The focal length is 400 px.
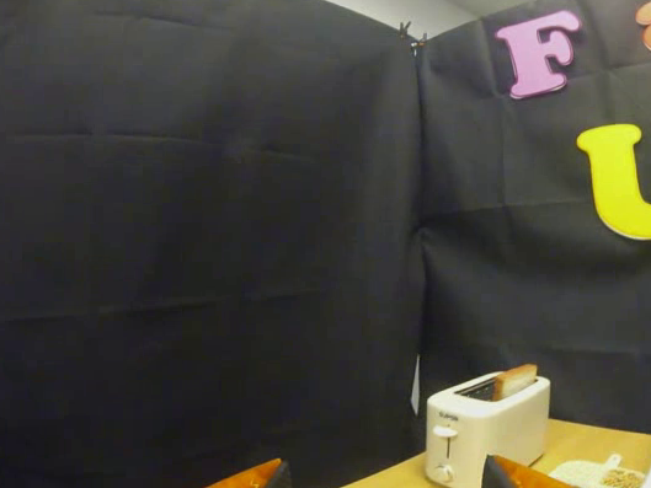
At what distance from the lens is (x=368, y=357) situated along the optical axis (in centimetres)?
92.8

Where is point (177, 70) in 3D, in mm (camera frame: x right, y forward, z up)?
(-346, 796, 461)

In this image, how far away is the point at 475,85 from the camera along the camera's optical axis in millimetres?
1061

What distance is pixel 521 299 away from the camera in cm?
85.3

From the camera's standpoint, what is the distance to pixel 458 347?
963mm

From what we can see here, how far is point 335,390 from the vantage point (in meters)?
0.867

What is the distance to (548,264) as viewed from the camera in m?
0.815

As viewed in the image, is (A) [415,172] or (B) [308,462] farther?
(A) [415,172]

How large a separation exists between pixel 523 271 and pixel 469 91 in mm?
643

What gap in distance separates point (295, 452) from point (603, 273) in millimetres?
820

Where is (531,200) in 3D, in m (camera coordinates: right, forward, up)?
(0.485, 0.878, 0.135)

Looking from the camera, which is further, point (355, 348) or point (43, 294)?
point (355, 348)

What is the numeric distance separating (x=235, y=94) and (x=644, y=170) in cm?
91.7

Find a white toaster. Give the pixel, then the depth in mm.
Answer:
(483,427), 417 mm

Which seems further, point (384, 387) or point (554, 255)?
point (384, 387)

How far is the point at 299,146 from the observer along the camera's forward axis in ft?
3.033

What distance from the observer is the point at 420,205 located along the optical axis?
1.148 metres

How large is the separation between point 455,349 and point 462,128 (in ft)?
2.358
